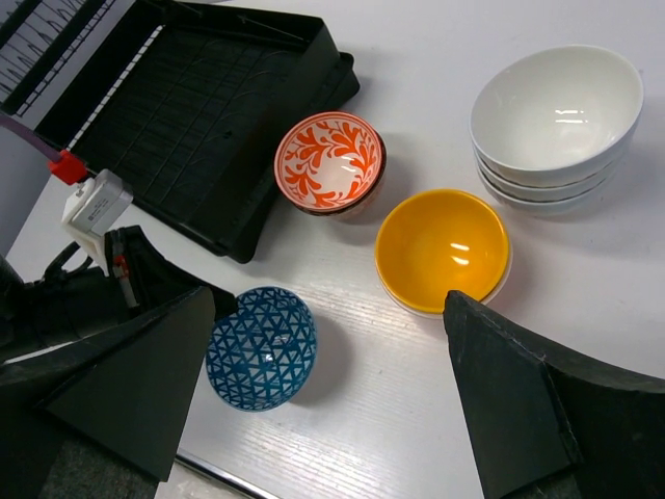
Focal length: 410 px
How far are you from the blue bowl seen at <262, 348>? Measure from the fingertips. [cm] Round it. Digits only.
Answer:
28
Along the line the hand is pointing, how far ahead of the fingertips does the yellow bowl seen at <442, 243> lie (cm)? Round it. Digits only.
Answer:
17
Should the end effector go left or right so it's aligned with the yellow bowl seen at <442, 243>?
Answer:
right
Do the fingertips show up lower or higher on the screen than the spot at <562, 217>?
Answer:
lower
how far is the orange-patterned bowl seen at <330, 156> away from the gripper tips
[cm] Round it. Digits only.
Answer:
34
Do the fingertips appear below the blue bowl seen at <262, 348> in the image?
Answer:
no
